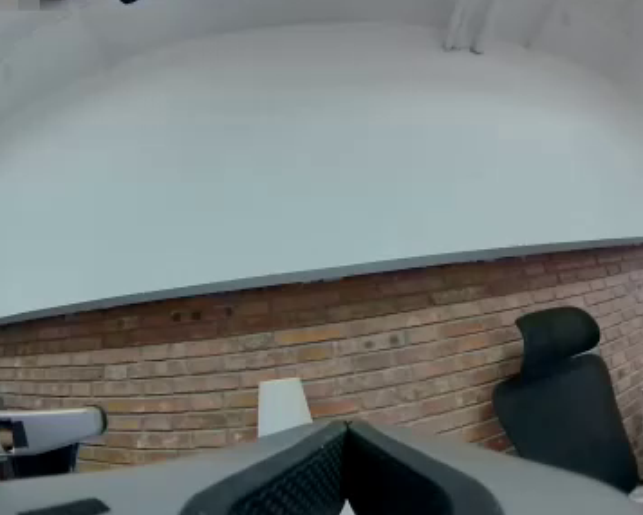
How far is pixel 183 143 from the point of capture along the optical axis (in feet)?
3.475

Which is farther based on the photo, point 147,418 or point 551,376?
point 147,418

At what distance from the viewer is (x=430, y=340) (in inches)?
32.71

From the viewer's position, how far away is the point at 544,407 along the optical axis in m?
0.590

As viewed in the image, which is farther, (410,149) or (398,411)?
(410,149)

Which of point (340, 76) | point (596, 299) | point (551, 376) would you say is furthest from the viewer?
point (340, 76)

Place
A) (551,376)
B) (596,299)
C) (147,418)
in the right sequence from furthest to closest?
(596,299) > (147,418) > (551,376)

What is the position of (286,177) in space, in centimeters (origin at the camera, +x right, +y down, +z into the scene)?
(-12.4, -27.9, 95.5)

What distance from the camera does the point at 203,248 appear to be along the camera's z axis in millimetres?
850

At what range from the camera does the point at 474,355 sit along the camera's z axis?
0.799m

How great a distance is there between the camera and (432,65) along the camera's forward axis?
128.7cm

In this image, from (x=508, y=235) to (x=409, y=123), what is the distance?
0.607 m

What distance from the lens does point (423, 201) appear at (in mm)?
895

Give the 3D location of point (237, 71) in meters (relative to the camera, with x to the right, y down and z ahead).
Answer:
(-0.434, -0.949, 1.263)

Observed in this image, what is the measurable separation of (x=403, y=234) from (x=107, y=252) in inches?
40.49

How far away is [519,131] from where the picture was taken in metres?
1.068

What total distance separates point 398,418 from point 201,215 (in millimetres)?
920

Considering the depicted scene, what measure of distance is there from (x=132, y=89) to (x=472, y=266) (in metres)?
1.897

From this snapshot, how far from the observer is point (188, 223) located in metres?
0.894

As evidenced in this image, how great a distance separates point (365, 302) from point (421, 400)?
0.369 metres

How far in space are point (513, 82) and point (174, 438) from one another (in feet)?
7.673

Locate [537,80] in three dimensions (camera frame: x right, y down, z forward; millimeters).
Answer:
(1320, -1176, 1299)
